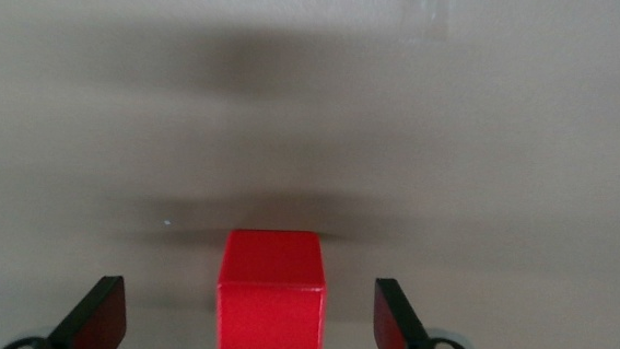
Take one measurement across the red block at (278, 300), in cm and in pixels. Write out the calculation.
Physical size ≈ 5.0 cm
Edge pixels: (215, 298), (325, 302)
Apparent size = sqrt((325 - 215)^2 + (302 - 298)^2) = 110 px
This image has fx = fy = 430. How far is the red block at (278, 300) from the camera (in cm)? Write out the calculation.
Distance = focal length * physical size / apparent size = 430 * 5.0 / 110 = 19.5 cm
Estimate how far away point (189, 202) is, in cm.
23.1
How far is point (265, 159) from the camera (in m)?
0.22
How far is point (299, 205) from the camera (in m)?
0.23
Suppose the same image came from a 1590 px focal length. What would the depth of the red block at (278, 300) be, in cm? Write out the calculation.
Distance = focal length * physical size / apparent size = 1590 * 5.0 / 110 = 72.3 cm
